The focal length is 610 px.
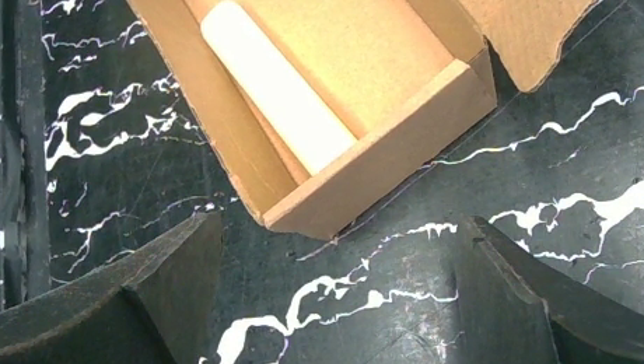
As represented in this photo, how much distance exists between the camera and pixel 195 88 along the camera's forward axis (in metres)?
0.253

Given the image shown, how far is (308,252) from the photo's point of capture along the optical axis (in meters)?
0.265

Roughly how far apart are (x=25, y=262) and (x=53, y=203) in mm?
37

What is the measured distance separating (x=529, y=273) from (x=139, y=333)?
6.5 centimetres

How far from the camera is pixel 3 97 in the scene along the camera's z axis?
0.381m

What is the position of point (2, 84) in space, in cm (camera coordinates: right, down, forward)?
(-19.6, -6.0, 38.3)

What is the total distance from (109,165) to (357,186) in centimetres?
15.9

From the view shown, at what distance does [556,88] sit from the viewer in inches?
9.04

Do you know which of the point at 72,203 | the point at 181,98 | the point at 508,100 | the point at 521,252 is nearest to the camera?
the point at 521,252

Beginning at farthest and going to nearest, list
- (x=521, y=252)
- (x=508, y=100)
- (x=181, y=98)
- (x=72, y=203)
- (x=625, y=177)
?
(x=72, y=203)
(x=181, y=98)
(x=508, y=100)
(x=625, y=177)
(x=521, y=252)

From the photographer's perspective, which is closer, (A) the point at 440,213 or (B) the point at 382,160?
(B) the point at 382,160

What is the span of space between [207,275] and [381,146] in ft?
0.282

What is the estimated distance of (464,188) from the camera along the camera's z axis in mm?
239

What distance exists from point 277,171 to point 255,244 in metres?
0.037

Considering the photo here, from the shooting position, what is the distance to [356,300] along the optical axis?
25.1 centimetres

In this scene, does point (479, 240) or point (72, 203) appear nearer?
point (479, 240)

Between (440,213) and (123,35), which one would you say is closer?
(440,213)

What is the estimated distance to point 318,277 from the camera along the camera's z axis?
0.854 ft

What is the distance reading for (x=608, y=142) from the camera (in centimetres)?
21.8

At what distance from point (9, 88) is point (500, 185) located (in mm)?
308

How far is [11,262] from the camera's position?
35.0 cm

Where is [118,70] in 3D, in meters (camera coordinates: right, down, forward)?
(-0.110, -0.061, 0.336)

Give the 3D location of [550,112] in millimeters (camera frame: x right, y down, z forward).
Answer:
(89, -27, 229)
